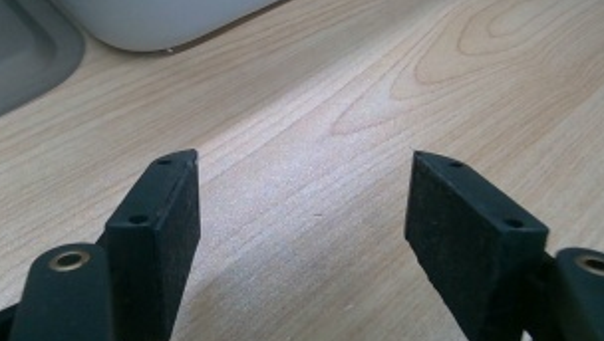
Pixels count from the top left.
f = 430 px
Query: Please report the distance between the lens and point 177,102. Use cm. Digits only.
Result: 15
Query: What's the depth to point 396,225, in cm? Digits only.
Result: 13
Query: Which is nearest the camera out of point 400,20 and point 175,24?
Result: point 175,24
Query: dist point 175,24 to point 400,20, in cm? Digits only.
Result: 10
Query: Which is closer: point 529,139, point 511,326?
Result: point 511,326
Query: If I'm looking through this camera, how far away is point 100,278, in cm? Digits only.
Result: 6
